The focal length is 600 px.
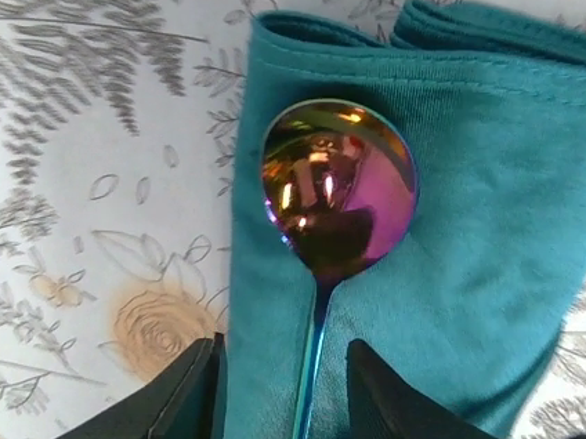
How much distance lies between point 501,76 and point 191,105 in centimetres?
8.2

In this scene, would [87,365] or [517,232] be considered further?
[87,365]

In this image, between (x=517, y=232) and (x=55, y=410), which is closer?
(x=517, y=232)

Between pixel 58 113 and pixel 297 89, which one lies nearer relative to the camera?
pixel 297 89

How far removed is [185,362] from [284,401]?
6.9 cm

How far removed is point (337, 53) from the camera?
5.04 inches

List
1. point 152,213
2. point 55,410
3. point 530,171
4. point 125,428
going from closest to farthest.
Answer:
point 125,428
point 530,171
point 152,213
point 55,410

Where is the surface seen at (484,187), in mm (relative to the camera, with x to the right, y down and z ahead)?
(43, -7, 135)

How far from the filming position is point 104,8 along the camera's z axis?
161 millimetres

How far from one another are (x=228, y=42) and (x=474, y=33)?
0.201ft

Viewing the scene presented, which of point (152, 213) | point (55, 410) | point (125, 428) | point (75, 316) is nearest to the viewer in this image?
point (125, 428)

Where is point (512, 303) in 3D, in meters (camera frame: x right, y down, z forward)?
(0.054, 0.021, 0.146)

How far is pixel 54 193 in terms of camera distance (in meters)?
0.19

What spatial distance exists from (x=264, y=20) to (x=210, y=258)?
75 mm

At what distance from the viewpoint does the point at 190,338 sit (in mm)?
198

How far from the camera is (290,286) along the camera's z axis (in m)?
0.17

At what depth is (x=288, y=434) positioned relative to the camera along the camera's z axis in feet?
0.60

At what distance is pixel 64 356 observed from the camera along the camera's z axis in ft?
0.71

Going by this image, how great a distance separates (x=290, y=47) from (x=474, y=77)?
39mm

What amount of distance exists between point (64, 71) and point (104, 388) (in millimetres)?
115

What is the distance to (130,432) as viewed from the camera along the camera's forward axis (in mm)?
82

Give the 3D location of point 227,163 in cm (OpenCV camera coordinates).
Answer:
(-1.8, -1.5, 16.9)

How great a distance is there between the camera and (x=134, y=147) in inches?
6.86
